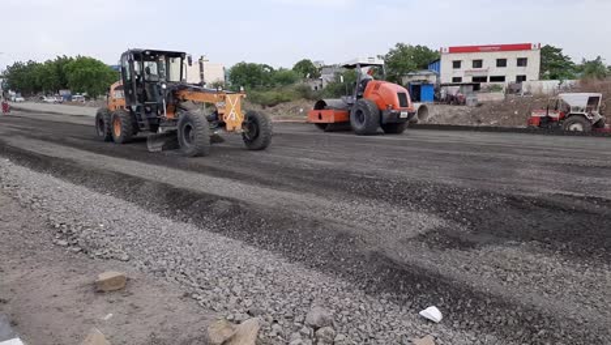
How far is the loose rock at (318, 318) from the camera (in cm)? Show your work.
Opposite edges: (305, 318), (333, 318)
Physical size: about 20.9 cm
Apparent size = 333 - 305 = 28 px
Focal length: about 490 px
Distance = focal length * physical size / apparent size = 490 * 20.9 / 28 = 365.8 cm
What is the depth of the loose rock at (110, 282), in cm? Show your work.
Opposite edges: (94, 283), (127, 278)
Physical size: about 29.7 cm
Apparent size = sqrt((127 - 94)^2 + (283 - 278)^2) = 33 px
Distance = focal length * physical size / apparent size = 490 * 29.7 / 33 = 441.0 cm
